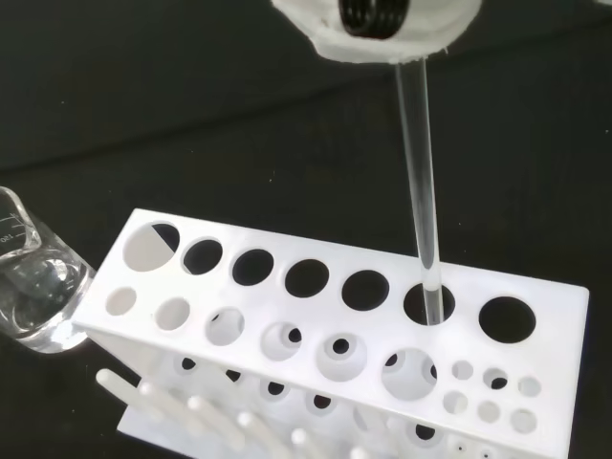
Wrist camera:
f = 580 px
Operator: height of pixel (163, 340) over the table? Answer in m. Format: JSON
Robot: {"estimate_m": 0.090}
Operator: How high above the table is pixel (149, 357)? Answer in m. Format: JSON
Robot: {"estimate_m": 0.023}
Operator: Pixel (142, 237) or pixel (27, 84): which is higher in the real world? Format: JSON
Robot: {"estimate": "pixel (142, 237)"}
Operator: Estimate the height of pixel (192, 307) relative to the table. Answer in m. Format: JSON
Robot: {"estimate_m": 0.091}
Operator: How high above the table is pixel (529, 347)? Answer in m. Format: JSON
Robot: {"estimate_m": 0.093}
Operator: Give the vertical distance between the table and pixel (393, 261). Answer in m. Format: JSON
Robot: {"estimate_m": 0.092}
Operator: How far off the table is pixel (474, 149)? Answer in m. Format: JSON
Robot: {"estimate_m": 0.000}
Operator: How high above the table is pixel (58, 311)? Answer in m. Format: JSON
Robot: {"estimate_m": 0.032}
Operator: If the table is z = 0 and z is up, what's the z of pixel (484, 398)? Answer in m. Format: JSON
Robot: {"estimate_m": 0.091}
